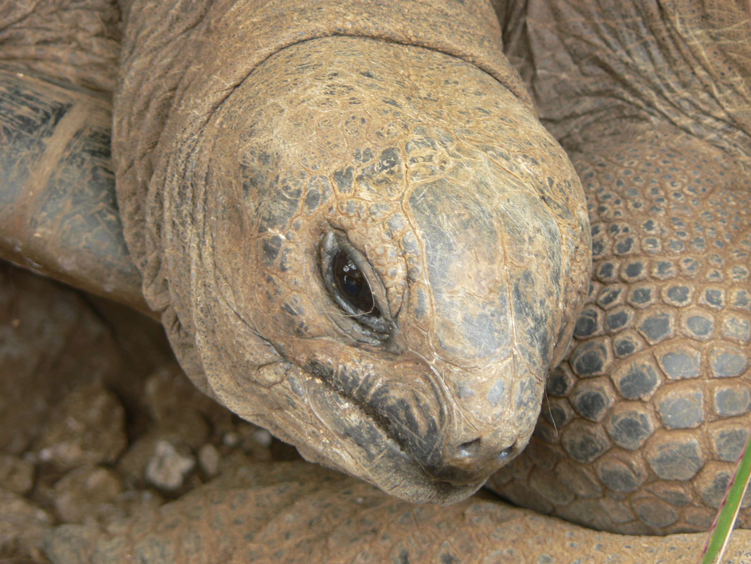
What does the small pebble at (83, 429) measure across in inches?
About 1.2 inches.
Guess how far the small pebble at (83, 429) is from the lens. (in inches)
About 11.2 inches.
